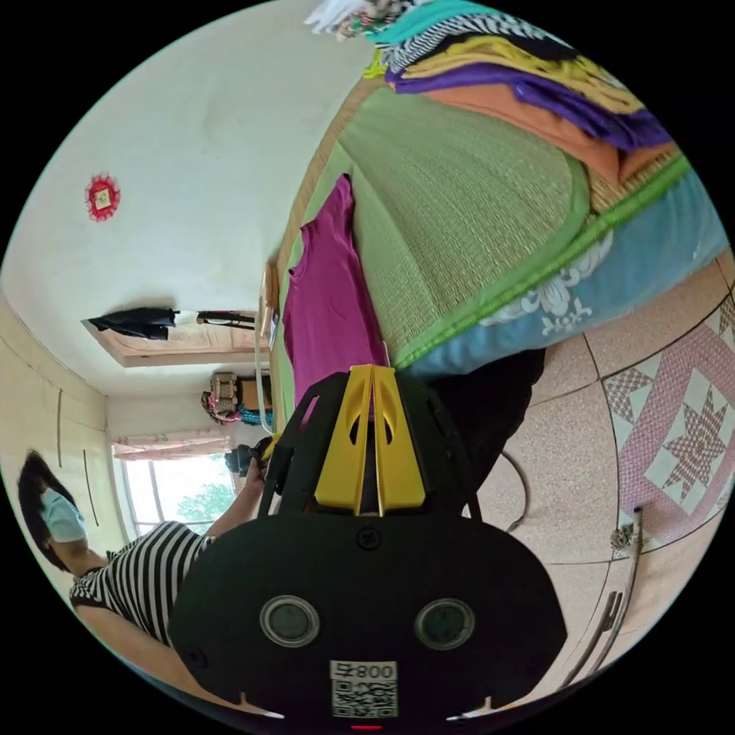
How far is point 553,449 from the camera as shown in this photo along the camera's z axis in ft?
1.62

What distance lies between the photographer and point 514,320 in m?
0.17

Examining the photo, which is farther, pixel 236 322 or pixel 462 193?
pixel 236 322

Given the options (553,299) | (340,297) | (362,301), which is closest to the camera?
(553,299)

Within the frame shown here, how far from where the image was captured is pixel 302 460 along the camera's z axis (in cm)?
6.8

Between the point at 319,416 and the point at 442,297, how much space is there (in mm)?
178

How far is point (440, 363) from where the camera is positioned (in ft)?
0.79

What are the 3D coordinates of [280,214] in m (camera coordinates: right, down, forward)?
(-0.427, -0.751, 0.806)

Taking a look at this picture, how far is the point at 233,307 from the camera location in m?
1.32

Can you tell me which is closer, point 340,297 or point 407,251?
point 407,251

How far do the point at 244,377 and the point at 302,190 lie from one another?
96.27 inches

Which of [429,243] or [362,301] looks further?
[362,301]

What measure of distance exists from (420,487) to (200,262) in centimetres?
140.9

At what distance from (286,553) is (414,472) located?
46 millimetres

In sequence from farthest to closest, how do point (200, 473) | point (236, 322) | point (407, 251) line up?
point (200, 473) > point (236, 322) > point (407, 251)

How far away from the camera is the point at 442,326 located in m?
0.20

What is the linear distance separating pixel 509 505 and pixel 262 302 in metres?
1.67

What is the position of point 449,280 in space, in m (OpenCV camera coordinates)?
(0.080, -0.092, 0.195)

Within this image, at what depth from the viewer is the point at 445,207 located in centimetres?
18.8

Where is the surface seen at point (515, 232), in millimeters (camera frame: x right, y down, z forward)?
(122, -117, 132)

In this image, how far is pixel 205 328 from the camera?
59.31 inches

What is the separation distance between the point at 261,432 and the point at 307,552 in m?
3.42

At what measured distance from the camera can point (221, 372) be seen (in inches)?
88.06
